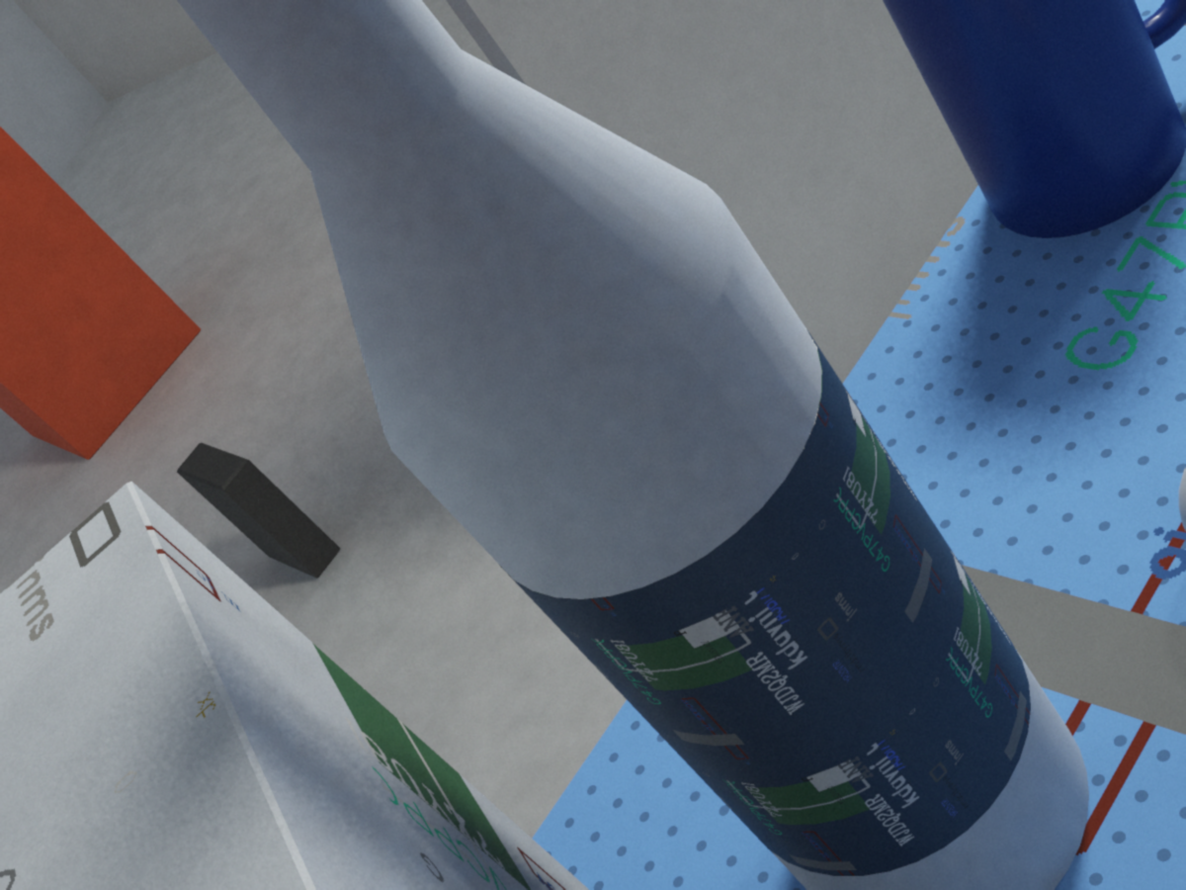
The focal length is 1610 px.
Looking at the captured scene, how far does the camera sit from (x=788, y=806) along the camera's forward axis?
1.122ft

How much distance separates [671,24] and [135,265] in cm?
156.0

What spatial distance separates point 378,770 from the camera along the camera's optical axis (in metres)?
0.280

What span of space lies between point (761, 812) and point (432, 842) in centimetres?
10.0

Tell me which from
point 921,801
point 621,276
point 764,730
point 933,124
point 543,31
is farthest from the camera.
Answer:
point 933,124

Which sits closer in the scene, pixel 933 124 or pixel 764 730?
pixel 764 730

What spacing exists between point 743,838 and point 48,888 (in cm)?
24.4

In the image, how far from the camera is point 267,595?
2337 millimetres

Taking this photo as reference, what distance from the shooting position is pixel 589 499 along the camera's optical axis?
10.88 inches

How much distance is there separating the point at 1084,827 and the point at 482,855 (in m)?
0.160

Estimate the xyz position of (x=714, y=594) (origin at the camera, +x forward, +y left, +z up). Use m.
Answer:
(0.294, -0.022, -0.027)

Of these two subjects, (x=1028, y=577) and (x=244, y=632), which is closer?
(x=244, y=632)

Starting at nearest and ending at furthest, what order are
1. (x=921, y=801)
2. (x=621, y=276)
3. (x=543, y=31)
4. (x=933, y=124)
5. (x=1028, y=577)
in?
(x=621, y=276), (x=921, y=801), (x=1028, y=577), (x=543, y=31), (x=933, y=124)

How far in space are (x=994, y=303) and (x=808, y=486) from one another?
0.803 feet

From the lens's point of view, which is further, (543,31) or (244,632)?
(543,31)

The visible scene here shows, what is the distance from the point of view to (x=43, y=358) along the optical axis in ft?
9.279

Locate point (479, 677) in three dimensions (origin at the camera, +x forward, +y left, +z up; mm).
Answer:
(1977, 139, -285)

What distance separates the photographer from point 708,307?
0.272m

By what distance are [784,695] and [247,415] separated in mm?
2480

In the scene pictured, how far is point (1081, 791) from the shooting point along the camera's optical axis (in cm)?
38.4

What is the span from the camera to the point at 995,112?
488mm

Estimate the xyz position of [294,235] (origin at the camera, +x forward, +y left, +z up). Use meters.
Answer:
(3.070, 0.569, 0.398)

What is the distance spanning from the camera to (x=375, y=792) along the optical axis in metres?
0.265
